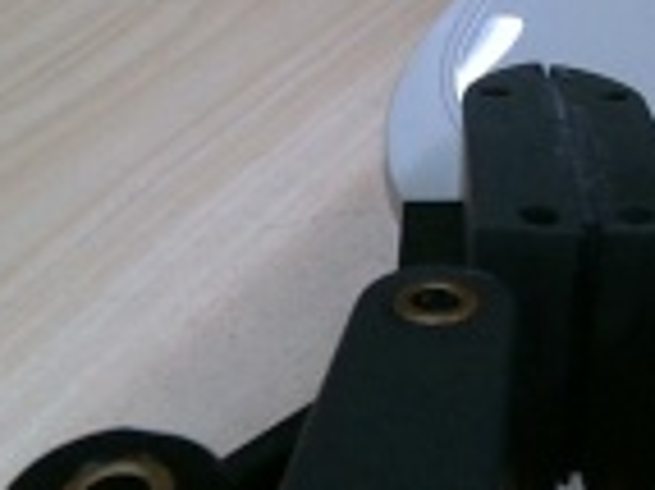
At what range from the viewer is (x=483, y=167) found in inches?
3.67

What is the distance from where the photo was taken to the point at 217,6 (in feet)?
0.947

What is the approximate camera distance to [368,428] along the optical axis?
6.5 centimetres

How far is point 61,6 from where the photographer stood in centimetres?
28.9

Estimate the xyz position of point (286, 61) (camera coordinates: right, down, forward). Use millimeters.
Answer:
(-11, -51, 278)

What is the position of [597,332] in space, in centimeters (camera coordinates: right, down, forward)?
(2.3, 0.7, 8.2)

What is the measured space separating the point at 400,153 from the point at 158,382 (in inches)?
4.99

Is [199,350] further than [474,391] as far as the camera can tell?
Yes

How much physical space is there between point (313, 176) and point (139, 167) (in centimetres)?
4.3

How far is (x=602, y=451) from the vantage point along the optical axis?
8.7 cm

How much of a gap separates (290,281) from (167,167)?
4.6 centimetres

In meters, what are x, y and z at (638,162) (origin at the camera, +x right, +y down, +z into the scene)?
(0.030, -0.008, 0.092)

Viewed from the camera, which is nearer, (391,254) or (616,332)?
(616,332)

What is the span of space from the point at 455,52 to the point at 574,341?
0.048m

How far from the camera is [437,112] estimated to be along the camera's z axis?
117 millimetres

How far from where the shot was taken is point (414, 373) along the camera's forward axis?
6.9 centimetres

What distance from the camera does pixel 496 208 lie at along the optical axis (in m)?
0.086

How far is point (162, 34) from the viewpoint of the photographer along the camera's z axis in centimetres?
28.3

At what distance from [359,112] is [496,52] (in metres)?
0.149

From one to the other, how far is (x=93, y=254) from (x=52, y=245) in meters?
0.010
